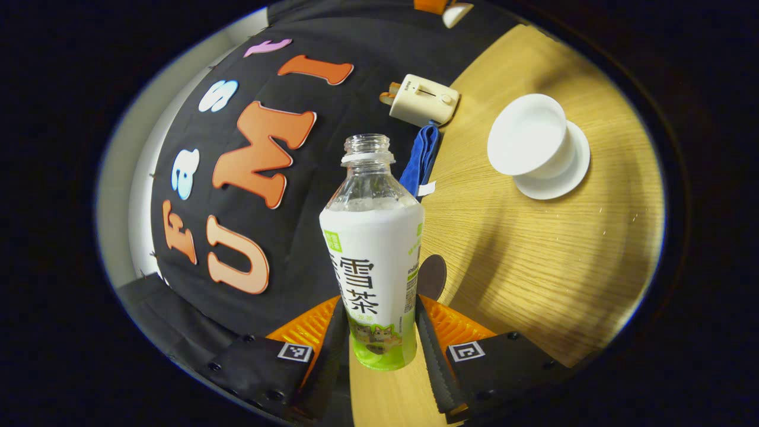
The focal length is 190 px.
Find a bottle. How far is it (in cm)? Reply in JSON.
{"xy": [374, 261], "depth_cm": 8.5}
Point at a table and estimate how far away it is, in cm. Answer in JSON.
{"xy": [534, 261], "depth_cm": 10.2}
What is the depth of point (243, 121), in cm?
44.7
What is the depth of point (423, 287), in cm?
25.4
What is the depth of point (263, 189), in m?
0.492
